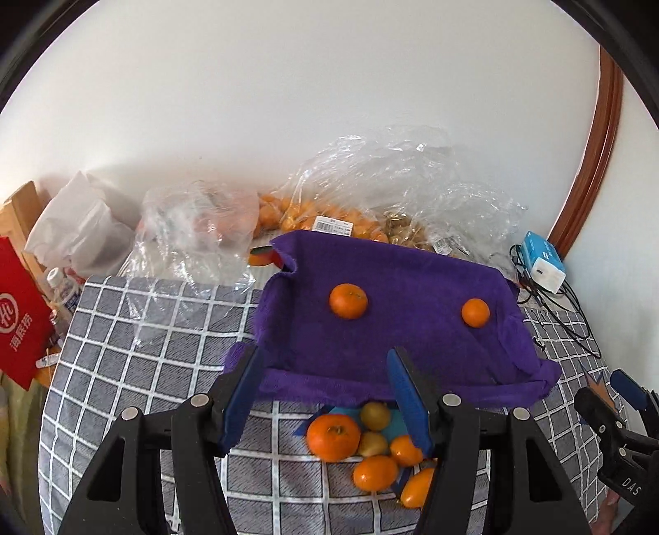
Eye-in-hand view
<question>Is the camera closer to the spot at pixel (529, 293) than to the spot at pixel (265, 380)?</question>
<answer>Nope</answer>
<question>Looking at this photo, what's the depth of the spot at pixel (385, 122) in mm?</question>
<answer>346 mm</answer>
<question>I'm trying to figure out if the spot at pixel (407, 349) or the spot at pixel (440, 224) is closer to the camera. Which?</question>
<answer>The spot at pixel (407, 349)</answer>
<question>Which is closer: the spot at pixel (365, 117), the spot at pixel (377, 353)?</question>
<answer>The spot at pixel (377, 353)</answer>
